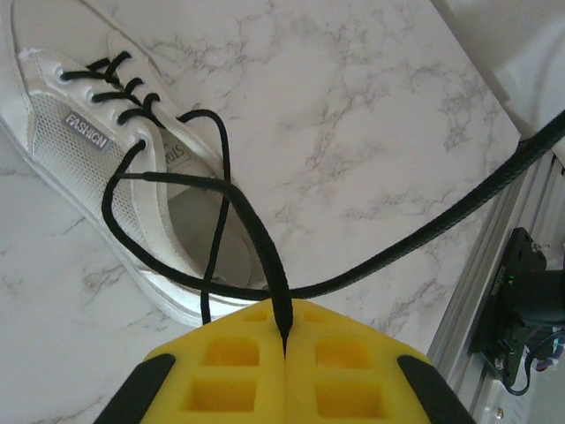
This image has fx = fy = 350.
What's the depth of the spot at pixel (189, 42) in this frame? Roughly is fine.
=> ~28 cm
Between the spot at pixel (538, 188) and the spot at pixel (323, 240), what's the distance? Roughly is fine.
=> ~43 cm
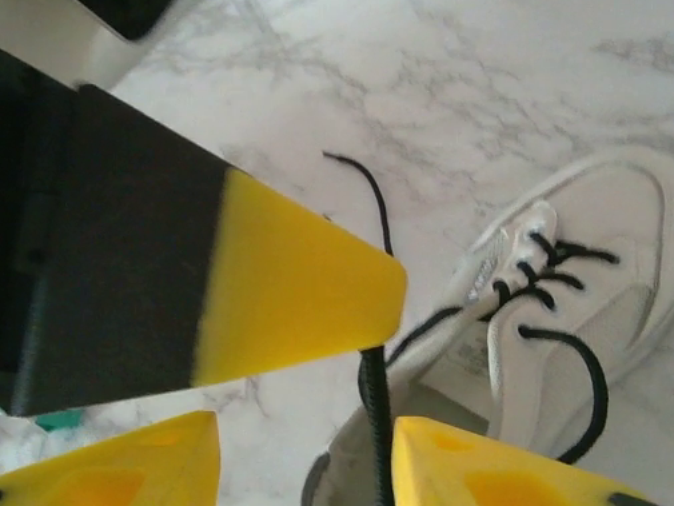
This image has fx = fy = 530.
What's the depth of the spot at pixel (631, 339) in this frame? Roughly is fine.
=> ~22 cm
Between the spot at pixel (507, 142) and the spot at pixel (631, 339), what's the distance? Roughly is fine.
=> ~17 cm
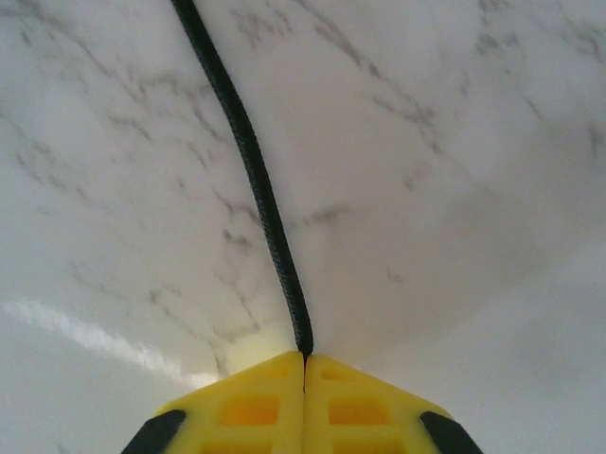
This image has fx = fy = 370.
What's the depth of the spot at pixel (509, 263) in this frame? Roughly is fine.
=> ~9 cm
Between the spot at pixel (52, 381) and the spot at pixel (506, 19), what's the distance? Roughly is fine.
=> ~14 cm
